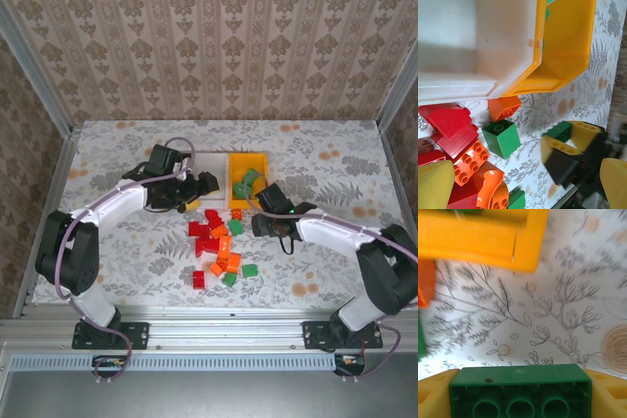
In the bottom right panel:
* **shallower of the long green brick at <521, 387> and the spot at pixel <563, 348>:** The long green brick at <521, 387>.
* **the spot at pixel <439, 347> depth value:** 5.4 in.
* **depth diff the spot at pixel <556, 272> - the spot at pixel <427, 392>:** 2.8 in.
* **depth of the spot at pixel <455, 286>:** 5.5 in.
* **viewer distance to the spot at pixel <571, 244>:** 5.5 in.
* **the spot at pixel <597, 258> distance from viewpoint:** 5.5 in.
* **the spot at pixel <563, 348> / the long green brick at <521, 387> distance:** 2.7 in.
